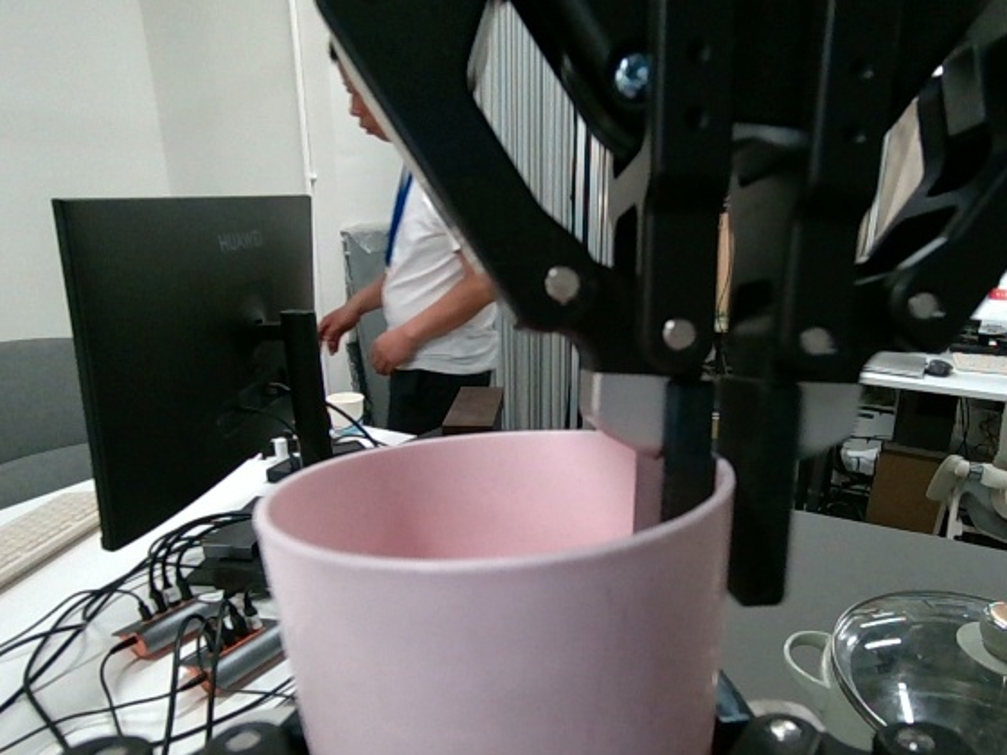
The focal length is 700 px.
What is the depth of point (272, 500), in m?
0.104
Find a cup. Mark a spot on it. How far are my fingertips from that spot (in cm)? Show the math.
Where the fingertips would meet: pixel (537, 687), depth: about 16.4 cm
Cup: pixel (504, 651), depth: about 7.9 cm
Forward = object depth - fingertip depth = 7.9 - 16.4 = -8.5 cm
Right of the fingertips: about 0.2 cm
Down from the fingertips: about -3.7 cm
Straight-line distance = sqrt(forward^2 + right^2 + down^2) = sqrt((-8.5)^2 + 0.2^2 + (-3.7)^2) = 9.3 cm
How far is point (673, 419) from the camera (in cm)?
11.0
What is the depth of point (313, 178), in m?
2.057
